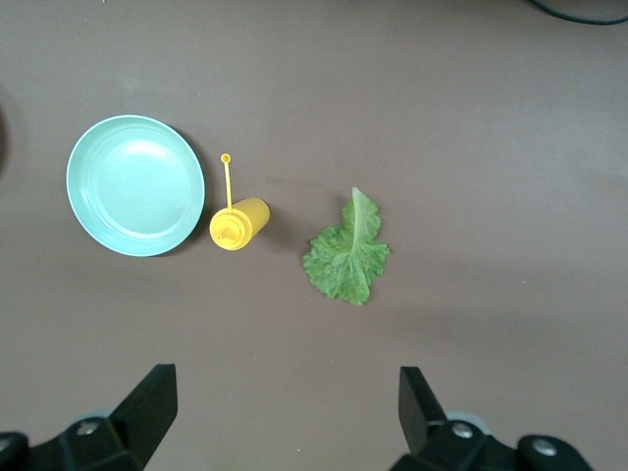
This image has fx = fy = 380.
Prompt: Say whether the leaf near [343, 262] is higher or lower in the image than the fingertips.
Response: The leaf near [343, 262] is higher in the image.

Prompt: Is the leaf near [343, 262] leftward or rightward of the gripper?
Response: Right, I think.

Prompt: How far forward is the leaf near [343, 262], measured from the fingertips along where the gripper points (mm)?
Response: The leaf near [343, 262] is 386 millimetres ahead.

